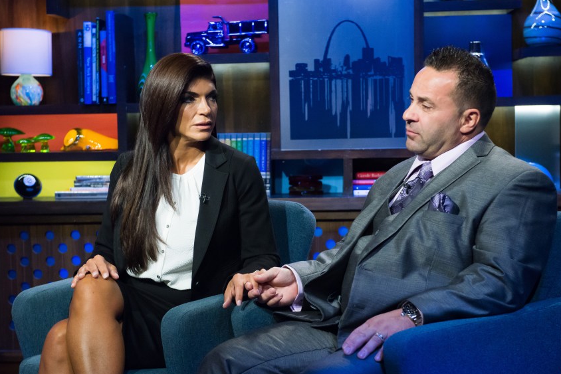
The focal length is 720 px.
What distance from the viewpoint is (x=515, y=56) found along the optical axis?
3.70 m

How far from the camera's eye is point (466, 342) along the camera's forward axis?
66.2 inches

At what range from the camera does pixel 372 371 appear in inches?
67.8

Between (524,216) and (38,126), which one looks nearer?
(524,216)

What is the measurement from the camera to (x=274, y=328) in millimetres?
2013

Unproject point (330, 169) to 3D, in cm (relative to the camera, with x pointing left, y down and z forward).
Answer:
(-27, -9, 390)

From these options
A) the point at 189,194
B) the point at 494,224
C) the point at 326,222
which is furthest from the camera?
the point at 326,222

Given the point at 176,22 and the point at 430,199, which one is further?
the point at 176,22

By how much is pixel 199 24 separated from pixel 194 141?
5.16ft

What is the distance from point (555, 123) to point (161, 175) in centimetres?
232

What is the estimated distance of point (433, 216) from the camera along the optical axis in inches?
74.5

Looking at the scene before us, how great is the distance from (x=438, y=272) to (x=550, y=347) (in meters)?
0.33

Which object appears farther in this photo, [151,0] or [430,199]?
[151,0]

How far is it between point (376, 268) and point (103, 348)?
80 cm

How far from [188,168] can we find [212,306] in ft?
1.90

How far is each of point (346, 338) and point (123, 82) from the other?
225 cm

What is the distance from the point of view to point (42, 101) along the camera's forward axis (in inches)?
158

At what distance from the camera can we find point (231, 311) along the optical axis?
218 centimetres

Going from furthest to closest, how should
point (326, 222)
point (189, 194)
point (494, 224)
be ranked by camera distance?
point (326, 222), point (189, 194), point (494, 224)

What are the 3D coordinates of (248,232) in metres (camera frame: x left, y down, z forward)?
(0.11, 0.15, 2.40)

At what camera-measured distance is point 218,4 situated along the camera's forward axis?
12.7 feet

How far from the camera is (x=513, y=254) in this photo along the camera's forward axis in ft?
5.78

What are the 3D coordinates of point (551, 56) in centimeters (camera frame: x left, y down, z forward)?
(-139, -67, 369)
